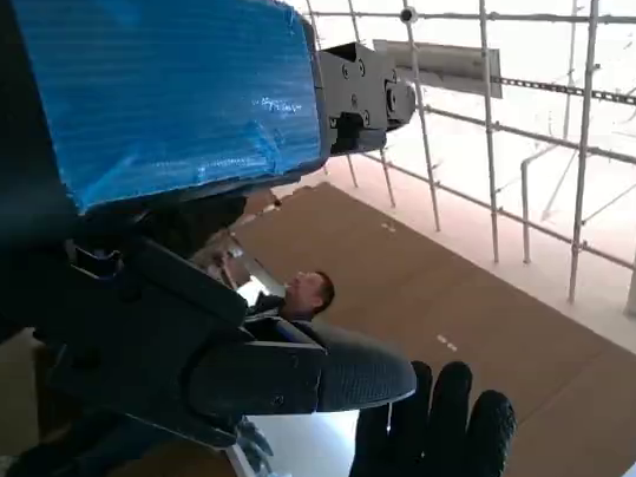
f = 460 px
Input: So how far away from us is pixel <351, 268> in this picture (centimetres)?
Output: roughly 280.3 cm
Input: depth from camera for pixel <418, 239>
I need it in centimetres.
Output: roughly 283.2 cm
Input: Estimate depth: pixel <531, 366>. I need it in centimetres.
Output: roughly 189.2 cm
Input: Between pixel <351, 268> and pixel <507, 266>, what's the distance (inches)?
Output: roughly 39.8 in
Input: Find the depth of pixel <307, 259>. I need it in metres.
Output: roughly 3.027 m
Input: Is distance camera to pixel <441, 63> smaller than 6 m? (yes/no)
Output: yes
